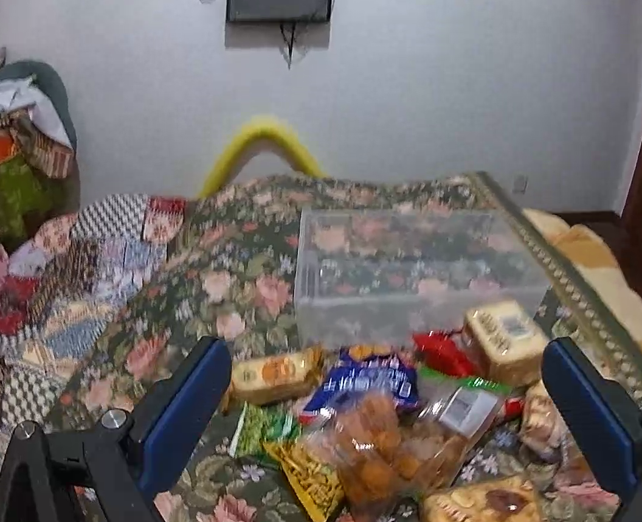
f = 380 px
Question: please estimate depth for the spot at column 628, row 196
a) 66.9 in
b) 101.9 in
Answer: a

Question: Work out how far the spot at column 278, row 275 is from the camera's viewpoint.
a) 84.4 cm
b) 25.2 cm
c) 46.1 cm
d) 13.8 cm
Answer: c

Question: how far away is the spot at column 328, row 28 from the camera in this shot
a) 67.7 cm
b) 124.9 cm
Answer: b

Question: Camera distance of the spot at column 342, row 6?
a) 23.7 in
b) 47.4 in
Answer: b

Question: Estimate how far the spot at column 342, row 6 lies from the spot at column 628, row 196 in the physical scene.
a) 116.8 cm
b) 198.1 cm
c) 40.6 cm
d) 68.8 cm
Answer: b

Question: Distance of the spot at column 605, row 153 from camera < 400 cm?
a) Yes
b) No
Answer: a

